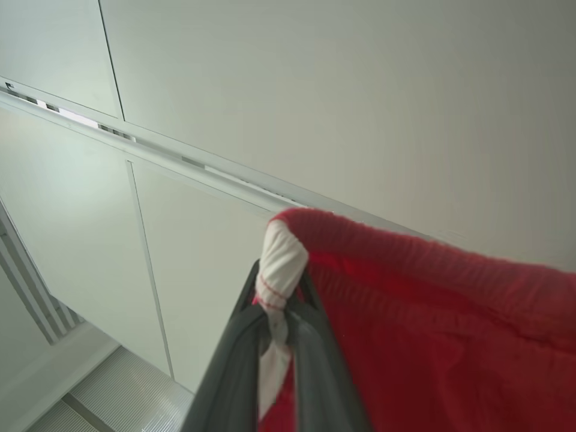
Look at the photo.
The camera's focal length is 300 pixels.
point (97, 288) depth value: 36.3 in.
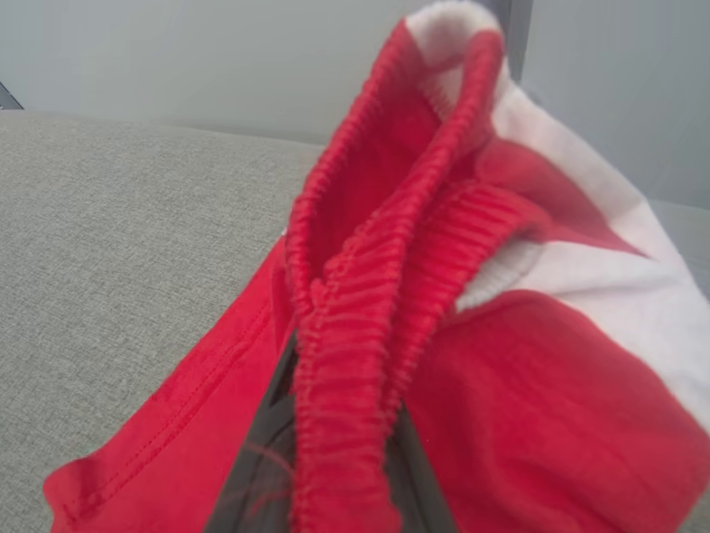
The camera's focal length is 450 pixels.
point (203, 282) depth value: 8.4 in.
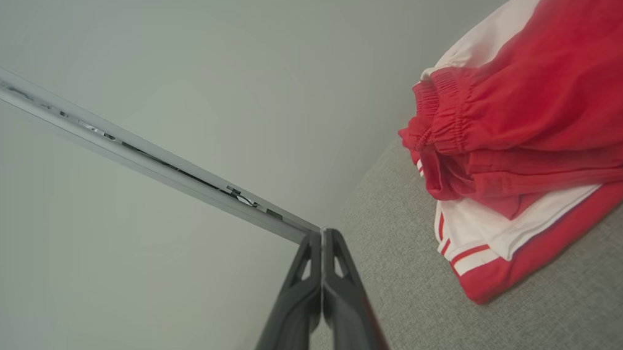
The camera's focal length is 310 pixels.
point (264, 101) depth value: 25.2 in.
